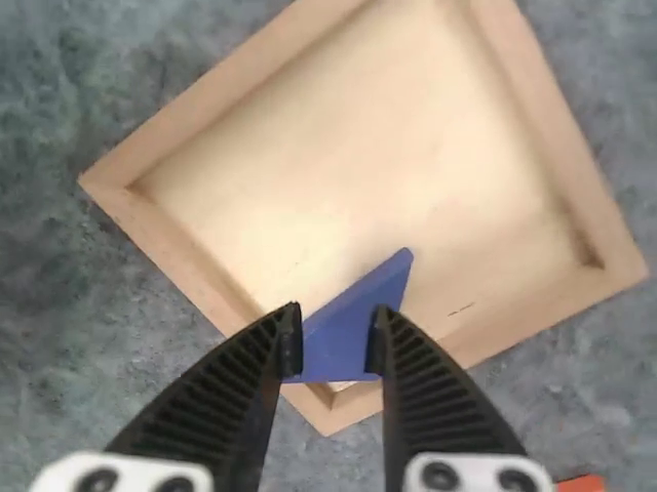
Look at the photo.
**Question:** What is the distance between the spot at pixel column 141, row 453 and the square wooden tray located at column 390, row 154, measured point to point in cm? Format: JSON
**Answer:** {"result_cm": 10.0}

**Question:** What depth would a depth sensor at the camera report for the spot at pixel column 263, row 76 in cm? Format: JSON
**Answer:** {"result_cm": 12.6}

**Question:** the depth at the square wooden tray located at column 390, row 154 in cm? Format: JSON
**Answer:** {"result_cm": 13.9}

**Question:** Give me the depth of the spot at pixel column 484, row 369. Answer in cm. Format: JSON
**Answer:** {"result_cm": 17.1}

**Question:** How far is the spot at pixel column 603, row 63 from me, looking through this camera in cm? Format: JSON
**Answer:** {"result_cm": 13.0}

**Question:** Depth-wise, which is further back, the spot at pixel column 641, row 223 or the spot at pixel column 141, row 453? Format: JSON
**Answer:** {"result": "spot at pixel column 641, row 223"}

